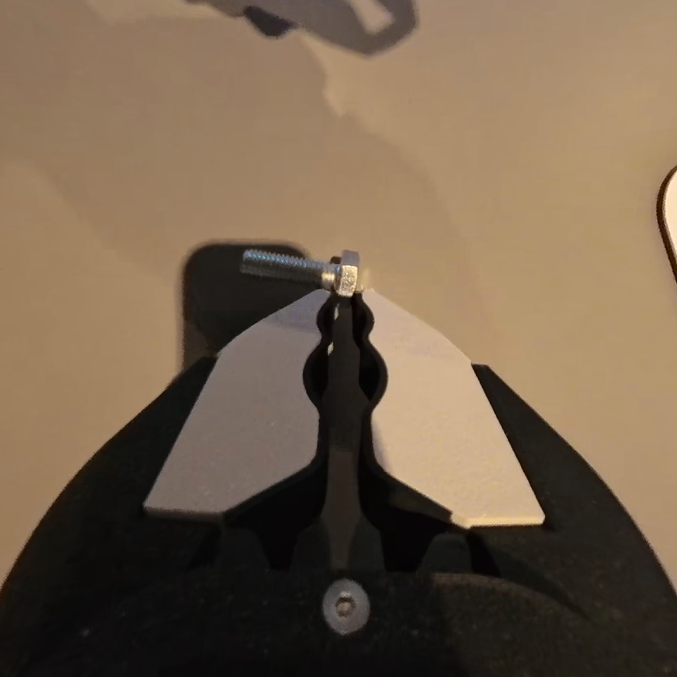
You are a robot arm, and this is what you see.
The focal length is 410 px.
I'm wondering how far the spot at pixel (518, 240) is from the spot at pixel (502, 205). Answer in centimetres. 1.6 cm
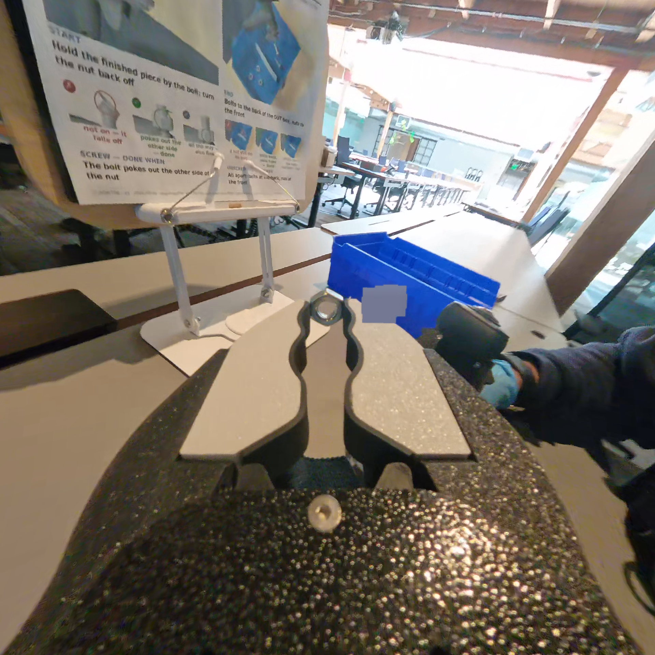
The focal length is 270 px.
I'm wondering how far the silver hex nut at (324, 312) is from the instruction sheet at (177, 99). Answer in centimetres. 24.8 cm
